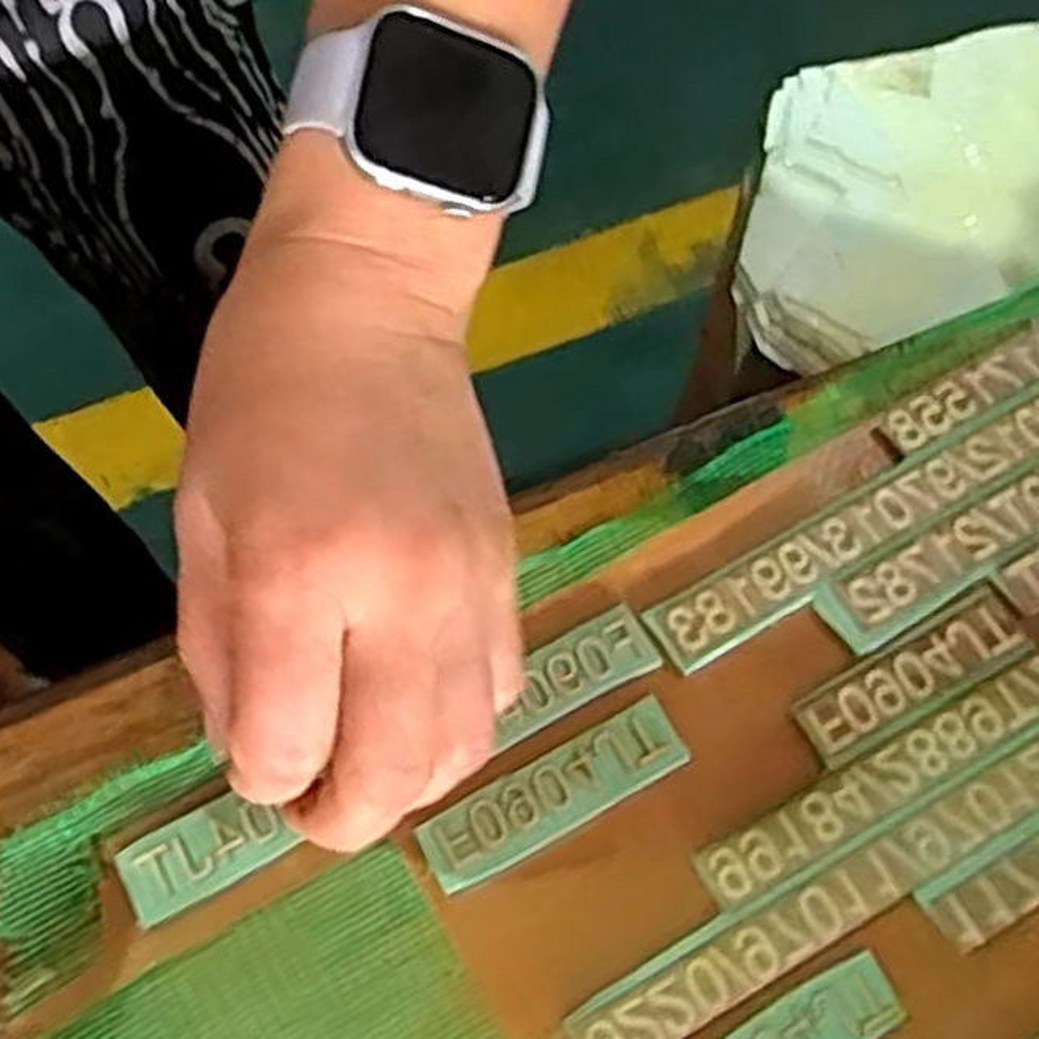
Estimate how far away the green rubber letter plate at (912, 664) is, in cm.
31.1
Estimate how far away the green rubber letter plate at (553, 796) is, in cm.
30.0
